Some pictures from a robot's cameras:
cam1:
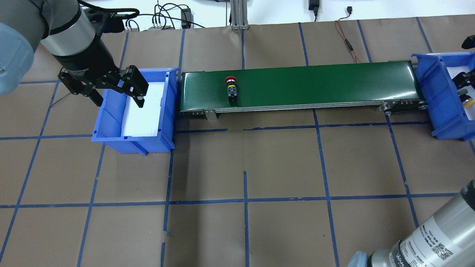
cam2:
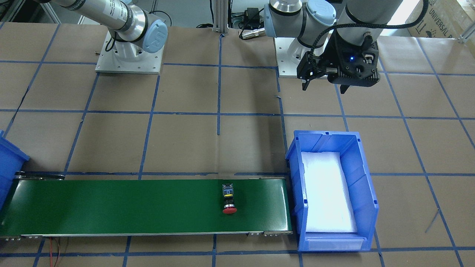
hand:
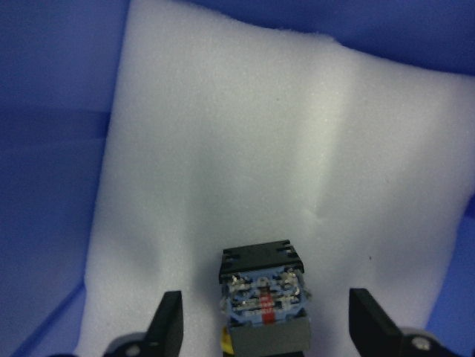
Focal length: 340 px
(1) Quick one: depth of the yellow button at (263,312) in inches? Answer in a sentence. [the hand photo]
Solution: The depth is 5.4 in.
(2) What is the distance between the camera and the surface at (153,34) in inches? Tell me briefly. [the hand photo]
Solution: Somewhere near 5.9 in.
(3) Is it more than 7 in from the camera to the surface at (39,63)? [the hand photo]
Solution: No
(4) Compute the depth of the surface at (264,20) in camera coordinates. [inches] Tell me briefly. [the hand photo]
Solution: 5.9 in or so.
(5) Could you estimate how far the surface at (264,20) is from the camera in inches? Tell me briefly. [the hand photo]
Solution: 5.9 in from the camera.
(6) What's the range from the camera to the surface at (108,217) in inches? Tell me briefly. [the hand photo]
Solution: Somewhere near 6.4 in.
